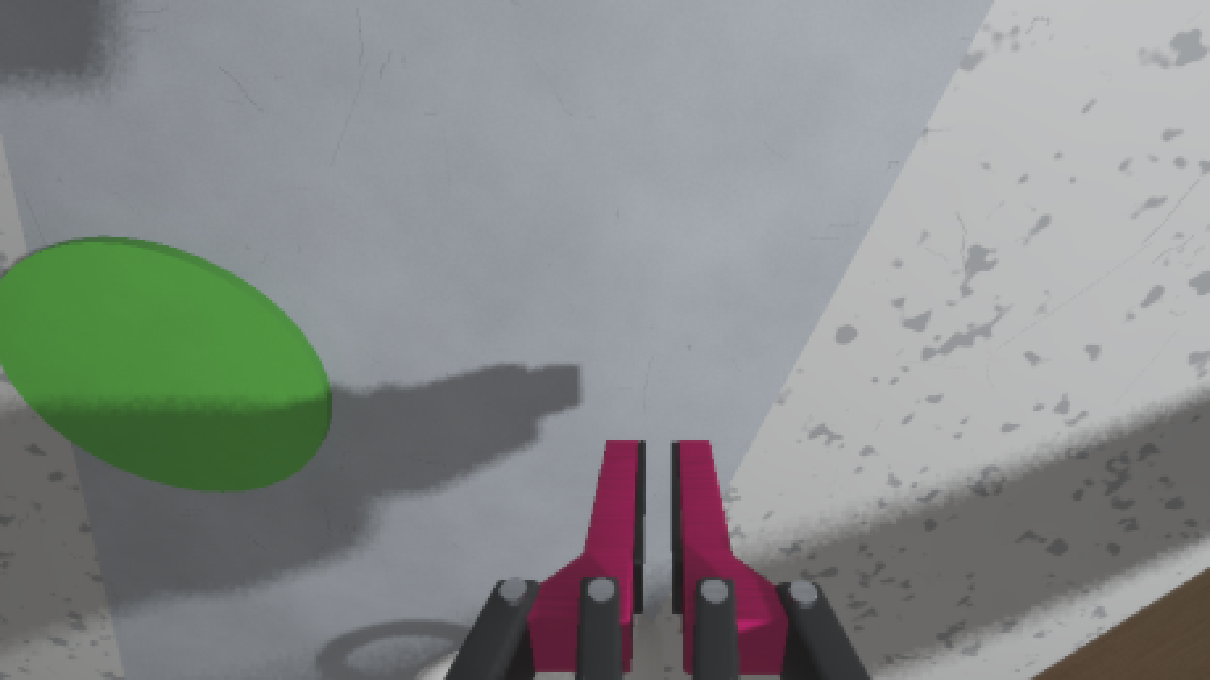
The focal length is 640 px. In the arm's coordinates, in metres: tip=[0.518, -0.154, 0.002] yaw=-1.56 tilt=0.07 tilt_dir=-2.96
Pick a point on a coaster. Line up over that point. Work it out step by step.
Coaster: at (162, 365)
Where the gripper would land: (656, 339)
Offset right in the image ~ -0.153 m
Offset up in the image ~ -0.006 m
Image right, in the arm's axes = (cos(yaw), sin(yaw)) = (cos(-1.56), sin(-1.56)) = (0.011, -1.000)
Image up, in the arm's axes = (-sin(yaw), cos(yaw)) = (1.000, 0.011)
Move = offset right * image right + offset up * image up = -0.153 * (0.011, -1.000) + (-0.006) * (1.000, 0.011) = (-0.008, 0.153) m
New position = tip + move = (0.518, -0.154) + (-0.008, 0.153) = (0.510, -0.001) m
Distance to move = sqrt((-0.008)**2 + 0.153**2) = 0.153 m
Lined up before the move (within 0.02 m)? 0.153 >= 0.02, so no
